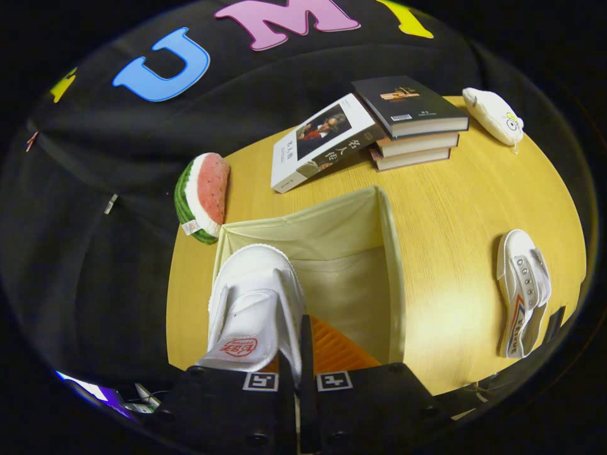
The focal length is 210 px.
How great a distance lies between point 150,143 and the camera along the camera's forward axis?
556 mm

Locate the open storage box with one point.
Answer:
(386,253)

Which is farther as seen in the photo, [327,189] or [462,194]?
[327,189]

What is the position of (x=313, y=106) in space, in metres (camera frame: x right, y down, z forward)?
(0.035, -0.458, 0.573)

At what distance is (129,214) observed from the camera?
74.0cm

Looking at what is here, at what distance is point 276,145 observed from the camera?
51.4cm

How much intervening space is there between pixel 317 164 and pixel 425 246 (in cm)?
26.0

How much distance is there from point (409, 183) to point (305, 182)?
0.226 meters

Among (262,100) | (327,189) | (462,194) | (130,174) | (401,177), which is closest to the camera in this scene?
(462,194)

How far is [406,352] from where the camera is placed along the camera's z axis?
0.234 m

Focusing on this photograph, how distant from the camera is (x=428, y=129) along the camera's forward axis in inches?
10.87

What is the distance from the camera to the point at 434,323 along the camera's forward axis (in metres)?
0.236

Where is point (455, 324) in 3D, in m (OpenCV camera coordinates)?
(0.235, 0.166, 0.217)

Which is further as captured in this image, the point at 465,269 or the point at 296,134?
the point at 296,134

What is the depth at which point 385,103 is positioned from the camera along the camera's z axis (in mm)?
305

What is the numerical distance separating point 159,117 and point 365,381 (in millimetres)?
837

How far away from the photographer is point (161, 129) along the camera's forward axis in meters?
0.525

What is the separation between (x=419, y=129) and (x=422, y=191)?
13.1 centimetres
